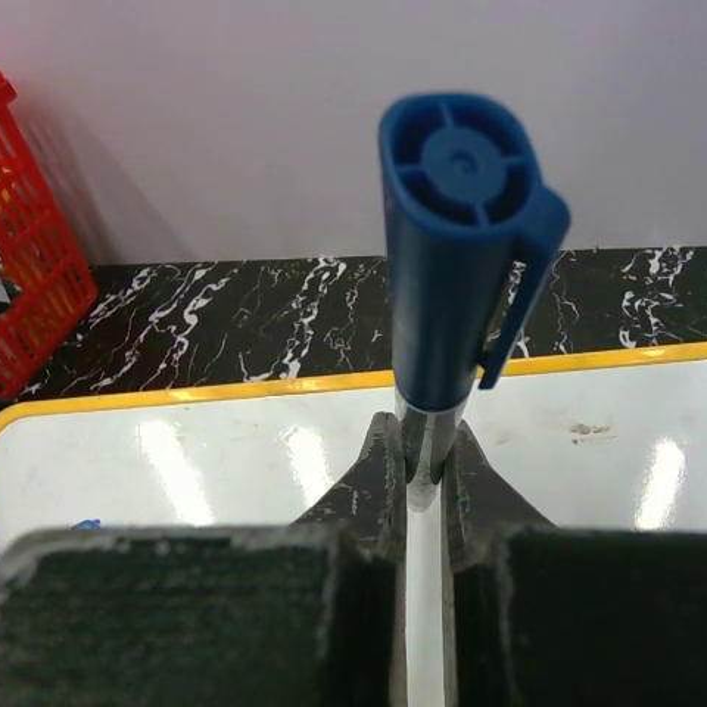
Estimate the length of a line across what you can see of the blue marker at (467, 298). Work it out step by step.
Actual size ≈ 1.6 cm
Opposite edges: (390, 303), (538, 294)
Size in pixels = √((538 - 390)² + (303 - 294)²) = 148 px
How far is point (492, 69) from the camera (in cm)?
47.9
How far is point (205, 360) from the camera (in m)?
0.560
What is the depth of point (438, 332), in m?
0.065
